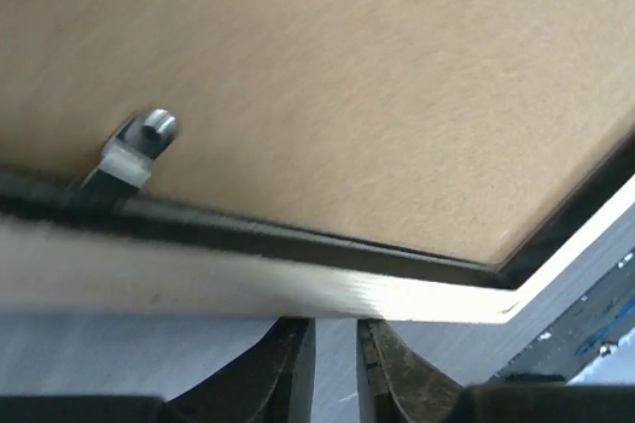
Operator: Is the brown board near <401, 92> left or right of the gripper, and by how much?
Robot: 1.5 cm right
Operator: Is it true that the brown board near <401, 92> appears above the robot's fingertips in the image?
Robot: yes
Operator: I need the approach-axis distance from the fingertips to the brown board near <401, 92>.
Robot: 1.3 cm
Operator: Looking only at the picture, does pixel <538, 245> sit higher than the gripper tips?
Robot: yes
